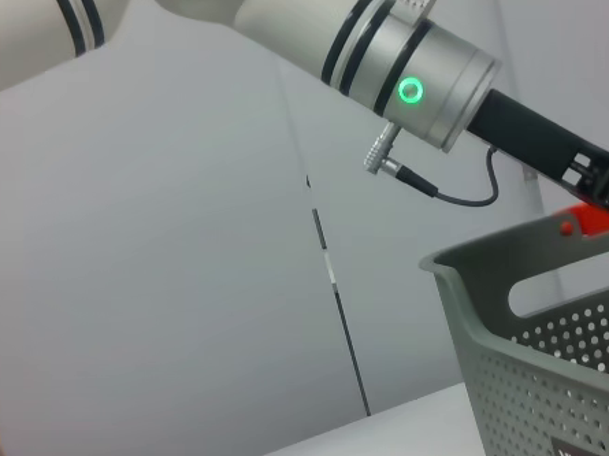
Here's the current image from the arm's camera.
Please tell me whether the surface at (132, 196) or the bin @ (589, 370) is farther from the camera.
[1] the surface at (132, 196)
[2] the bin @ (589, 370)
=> 1
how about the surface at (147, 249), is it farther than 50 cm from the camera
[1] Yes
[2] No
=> 1
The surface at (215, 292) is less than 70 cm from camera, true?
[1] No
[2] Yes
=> 1
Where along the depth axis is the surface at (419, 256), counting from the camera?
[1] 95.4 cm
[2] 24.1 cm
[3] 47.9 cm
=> 1
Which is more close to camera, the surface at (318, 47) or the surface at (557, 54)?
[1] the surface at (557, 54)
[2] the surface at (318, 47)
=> 2
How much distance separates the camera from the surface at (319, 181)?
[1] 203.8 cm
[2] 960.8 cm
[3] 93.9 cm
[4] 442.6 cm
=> 3
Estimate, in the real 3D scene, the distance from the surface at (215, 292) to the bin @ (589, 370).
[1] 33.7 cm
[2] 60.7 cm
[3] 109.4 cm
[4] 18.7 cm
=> 2
